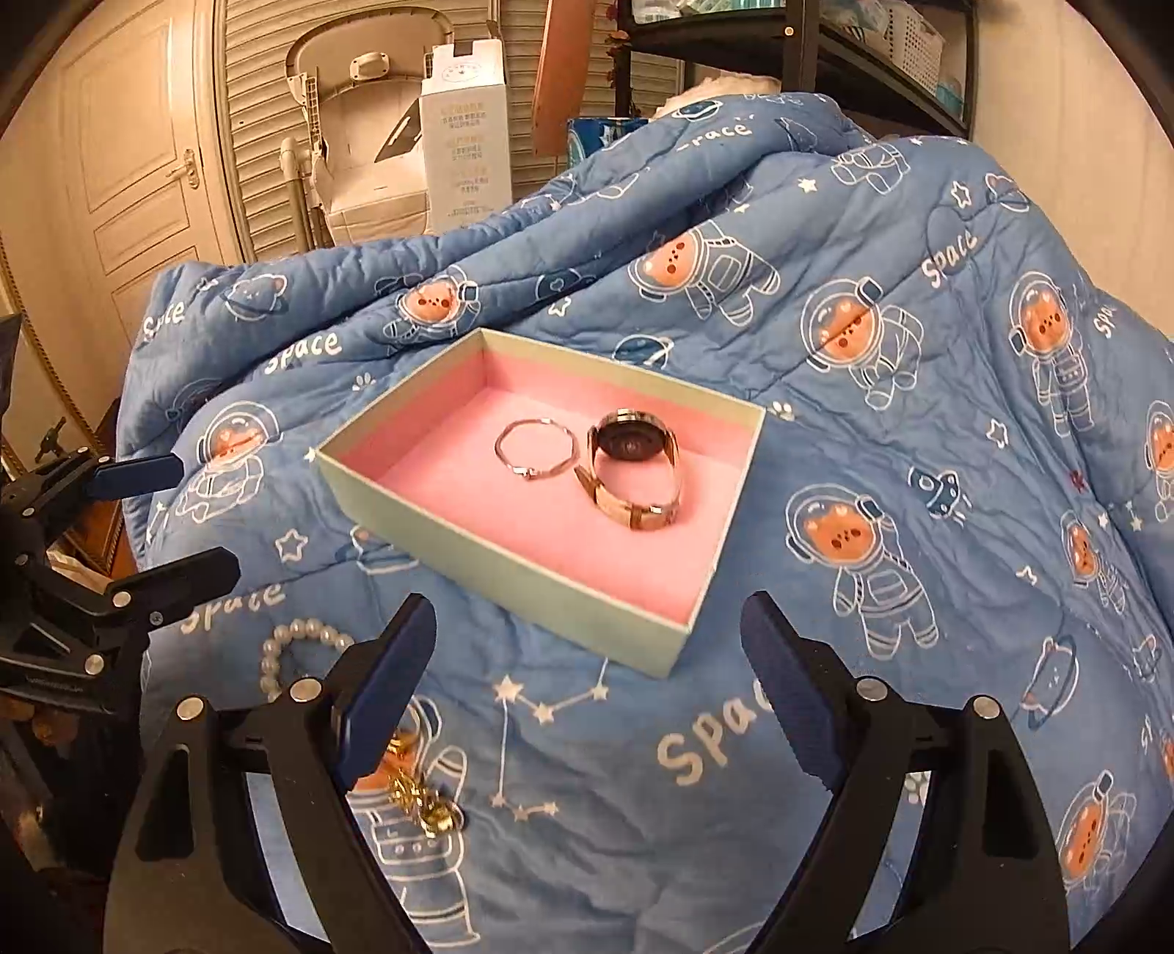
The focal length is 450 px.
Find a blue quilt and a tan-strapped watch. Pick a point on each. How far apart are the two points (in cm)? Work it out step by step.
Blue quilt: at (955, 508), depth ≈ 24.0 cm
Tan-strapped watch: at (625, 435), depth ≈ 25.1 cm
Gap across the image ≈ 24.4 cm
Depth gap = 25.1 − 24.0 = 1.1 cm
Total distance = √(gap across the image² + depth gap²) = √(24.4² + 1.1²) = 24.4 cm
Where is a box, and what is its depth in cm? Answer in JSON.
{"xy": [417, 472], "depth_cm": 26.2}
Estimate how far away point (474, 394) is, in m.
0.320
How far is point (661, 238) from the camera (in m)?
0.357
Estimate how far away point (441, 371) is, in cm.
27.7
